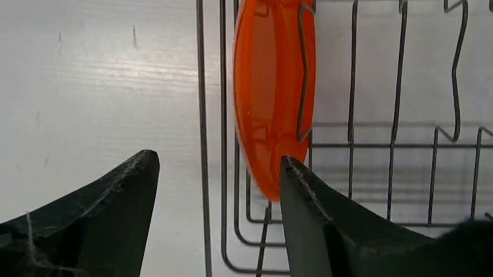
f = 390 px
sideways move needed to align with the dish rack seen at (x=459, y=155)?
7.2 inches to the right.

How far forward of the tool tip is the dish rack, along the tool axis?
Approximately 3.6 inches.

